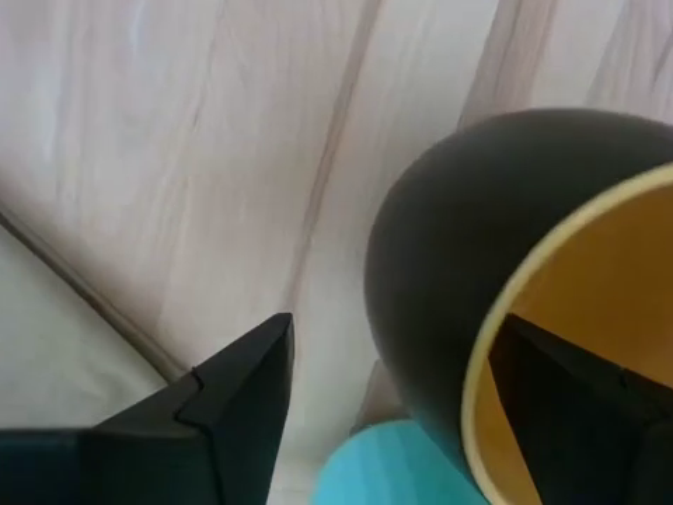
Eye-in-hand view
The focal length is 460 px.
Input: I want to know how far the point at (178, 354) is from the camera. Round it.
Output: 19 centimeters
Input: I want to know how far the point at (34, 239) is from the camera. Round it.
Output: 17 centimeters
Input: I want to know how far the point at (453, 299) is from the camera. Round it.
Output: 9 centimeters
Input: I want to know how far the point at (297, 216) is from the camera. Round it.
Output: 18 centimeters
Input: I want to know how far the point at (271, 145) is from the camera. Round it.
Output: 17 centimeters
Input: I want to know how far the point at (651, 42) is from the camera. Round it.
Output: 17 centimeters
